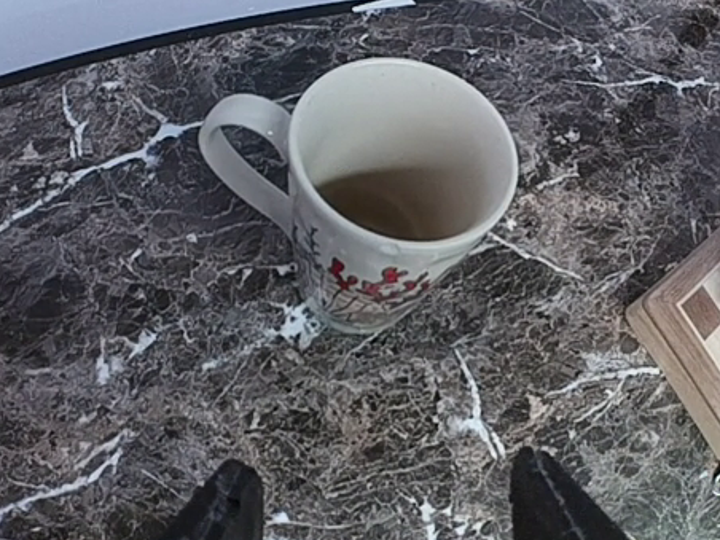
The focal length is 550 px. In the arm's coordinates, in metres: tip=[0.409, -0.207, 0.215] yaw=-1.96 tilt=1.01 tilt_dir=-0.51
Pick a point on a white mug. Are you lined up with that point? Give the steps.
White mug: pixel (392, 191)
Going straight down, the gripper lands at: (314, 498)
Gap right in the image ≈ 0.031 m
Gap up in the image ≈ 0.158 m
Image right, in the arm's axes = (cos(yaw), sin(yaw)) = (cos(-1.96), sin(-1.96)) = (-0.379, -0.925)
Image up, in the arm's axes = (-sin(yaw), cos(yaw)) = (0.925, -0.379)
Move = gap right * image right + gap up * image up = 0.031 * (-0.379, -0.925) + 0.158 * (0.925, -0.379) = (0.134, -0.089) m
New position = tip + move = (0.409, -0.207) + (0.134, -0.089) = (0.543, -0.296) m
Distance to move = sqrt(0.134^2 + (-0.089)^2) = 0.161 m
Lined up (within 0.02 m)? 0.161 >= 0.02, so no
